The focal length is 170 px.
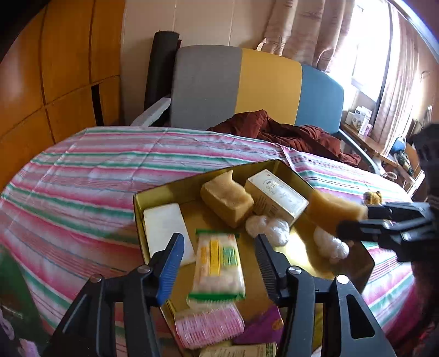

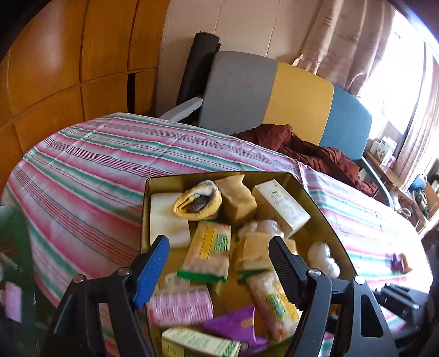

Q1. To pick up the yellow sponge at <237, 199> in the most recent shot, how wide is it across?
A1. about 1.8 inches

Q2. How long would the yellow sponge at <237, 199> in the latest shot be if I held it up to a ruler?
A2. about 2.9 inches

